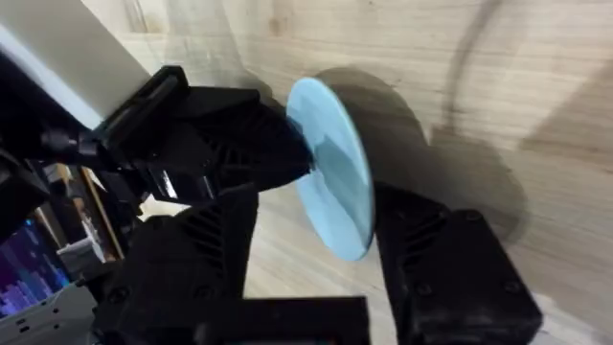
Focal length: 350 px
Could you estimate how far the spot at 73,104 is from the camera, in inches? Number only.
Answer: 8.3
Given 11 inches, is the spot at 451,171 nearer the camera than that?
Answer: yes
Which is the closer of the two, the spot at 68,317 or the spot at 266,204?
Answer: spot at 266,204
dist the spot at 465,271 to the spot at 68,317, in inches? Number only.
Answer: 17.9
